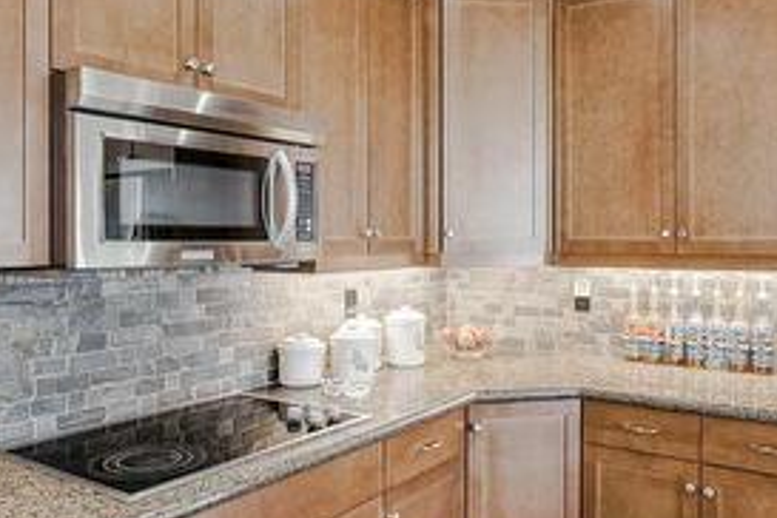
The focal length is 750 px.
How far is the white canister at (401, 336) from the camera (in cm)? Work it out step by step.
Edges: (404, 304), (404, 368)
True size ≈ 24.8 cm
Apparent size = 368 - 304 = 64 px
Depth = focal length * true size / apparent size = 750 * 24.8 / 64 = 290.6 cm
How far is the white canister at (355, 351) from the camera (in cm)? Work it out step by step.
Edges: (359, 313), (359, 380)
True size ≈ 22.7 cm
Apparent size = 380 - 313 = 67 px
Depth = focal length * true size / apparent size = 750 * 22.7 / 67 = 254.1 cm
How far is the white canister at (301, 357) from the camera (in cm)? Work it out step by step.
Edges: (302, 332), (302, 389)
True size ≈ 19.3 cm
Apparent size = 389 - 332 = 57 px
Depth = focal length * true size / apparent size = 750 * 19.3 / 57 = 253.9 cm
